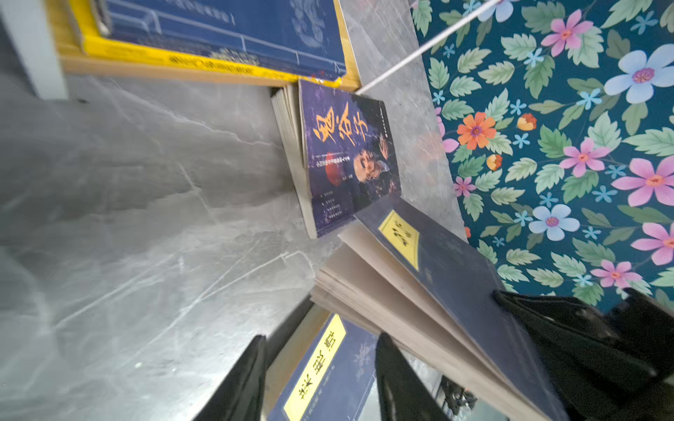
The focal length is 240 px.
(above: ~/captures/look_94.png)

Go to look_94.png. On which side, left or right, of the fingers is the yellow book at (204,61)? Left.
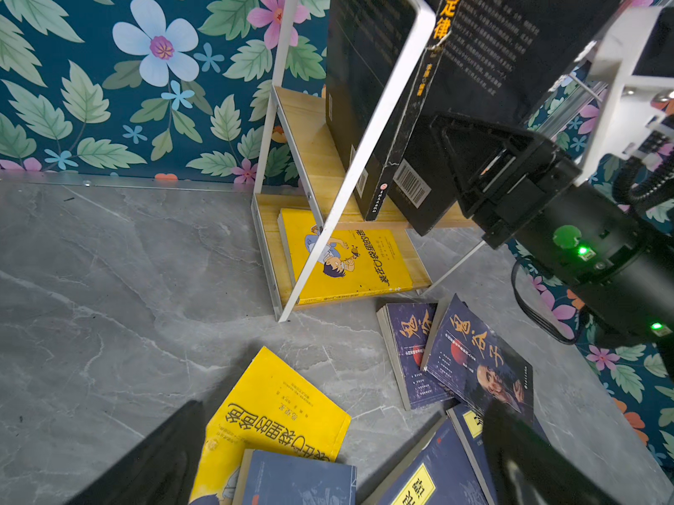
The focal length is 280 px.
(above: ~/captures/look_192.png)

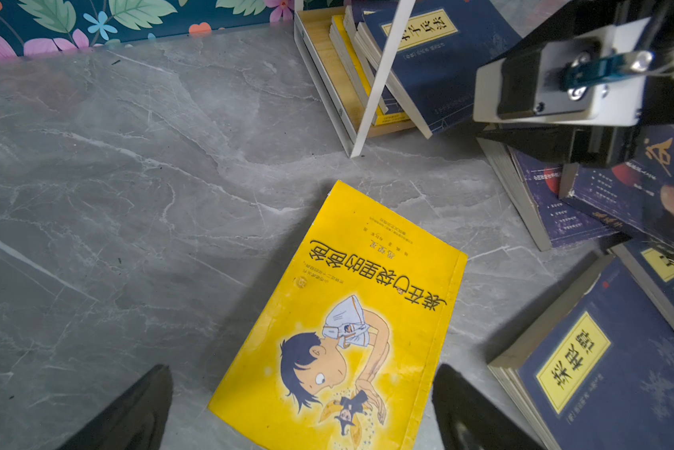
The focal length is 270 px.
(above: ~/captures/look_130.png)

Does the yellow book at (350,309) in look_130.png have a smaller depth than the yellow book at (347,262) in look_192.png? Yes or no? Yes.
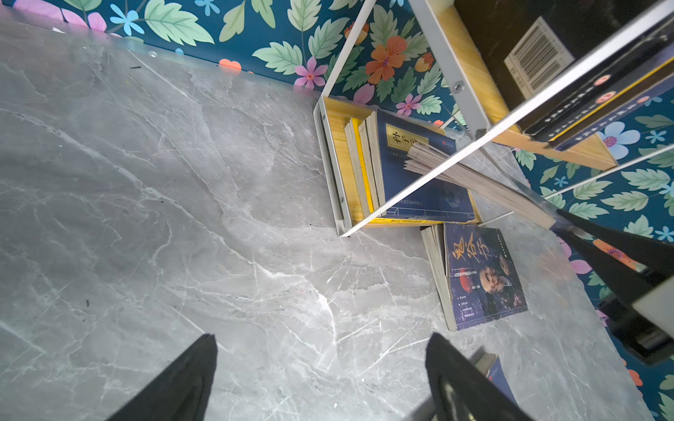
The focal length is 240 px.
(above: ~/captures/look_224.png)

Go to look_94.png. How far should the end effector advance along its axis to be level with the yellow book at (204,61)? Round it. 12cm.
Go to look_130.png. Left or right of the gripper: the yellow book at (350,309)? Right.
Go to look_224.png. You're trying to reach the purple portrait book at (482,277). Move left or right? Right.
